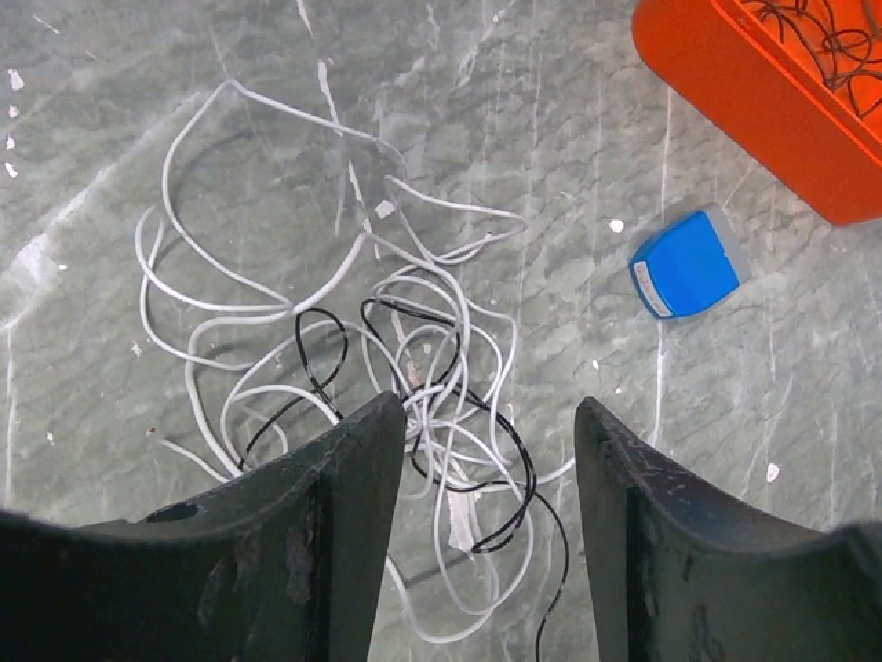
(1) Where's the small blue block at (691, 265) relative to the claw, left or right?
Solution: Right!
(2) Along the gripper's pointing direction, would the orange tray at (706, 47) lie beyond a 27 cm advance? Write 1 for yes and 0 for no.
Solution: 0
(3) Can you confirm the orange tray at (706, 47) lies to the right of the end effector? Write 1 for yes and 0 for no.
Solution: 1
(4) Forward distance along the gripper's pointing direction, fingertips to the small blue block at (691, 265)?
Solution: 12.3 cm or so.
